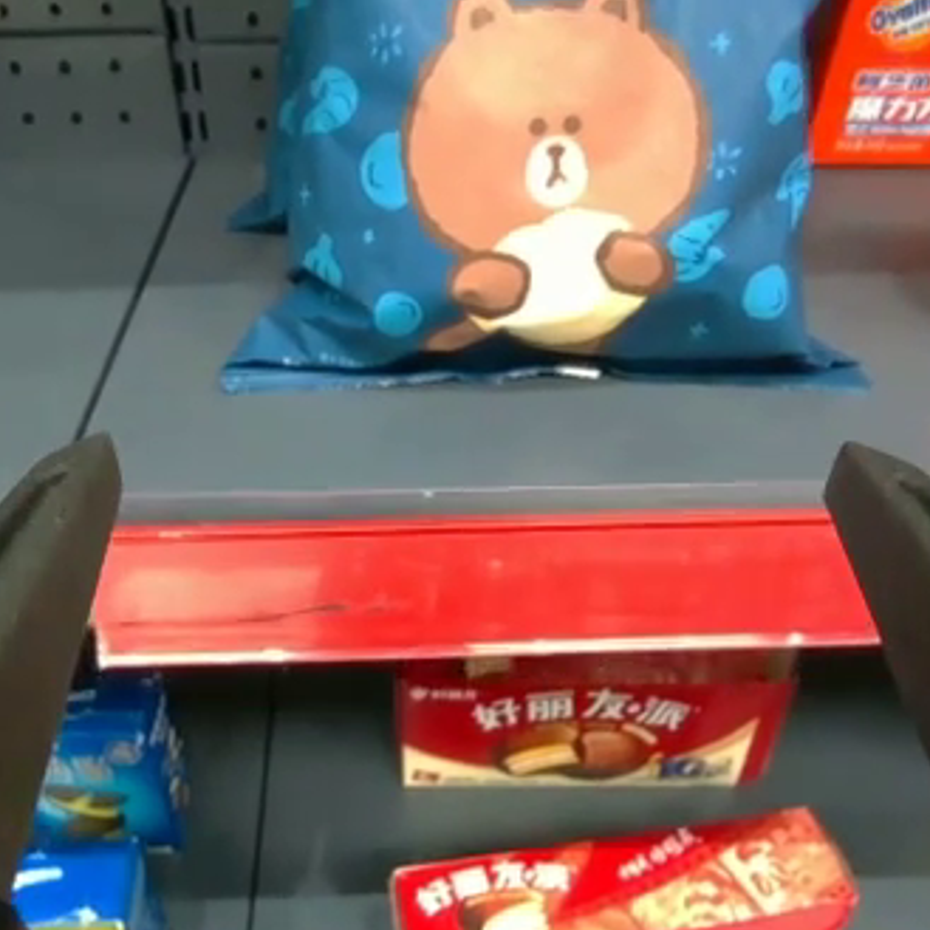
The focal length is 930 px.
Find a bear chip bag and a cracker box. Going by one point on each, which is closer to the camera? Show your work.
Bear chip bag: at (552, 171), depth ≈ 26.5 cm
Cracker box: at (696, 905), depth ≈ 48.8 cm
Depths: 26.5 < 48.8
Closer to the camera: bear chip bag
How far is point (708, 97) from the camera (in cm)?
26.1
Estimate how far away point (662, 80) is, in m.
0.26
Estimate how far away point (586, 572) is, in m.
0.27
